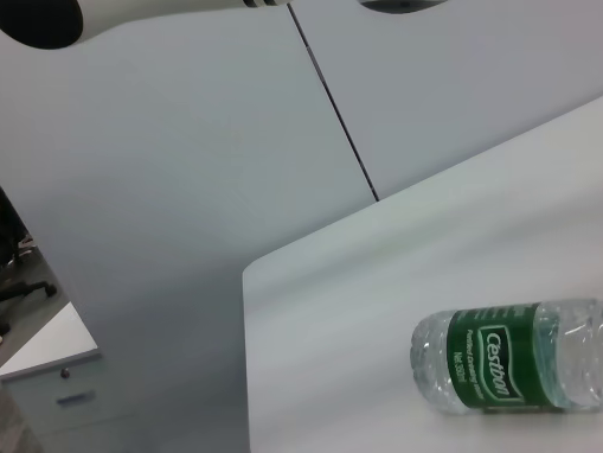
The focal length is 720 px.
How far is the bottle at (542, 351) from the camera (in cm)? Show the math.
Actual span ≈ 5.7 cm
Edges: (541, 303), (544, 407)
Span in the image = √((544 − 541)² + (407 − 303)²) = 104 px
Depth = focal length × actual span / span in the image = 720 × 5.7 / 104 = 39.5 cm
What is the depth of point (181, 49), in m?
0.818
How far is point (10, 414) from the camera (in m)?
2.757
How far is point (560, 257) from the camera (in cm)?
57.6
